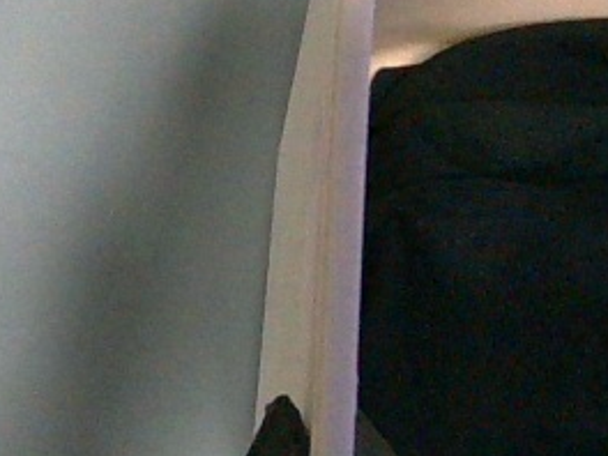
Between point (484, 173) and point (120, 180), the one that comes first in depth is point (484, 173).
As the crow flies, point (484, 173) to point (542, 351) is 5.6 centimetres.
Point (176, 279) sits 33.3 centimetres from the camera.
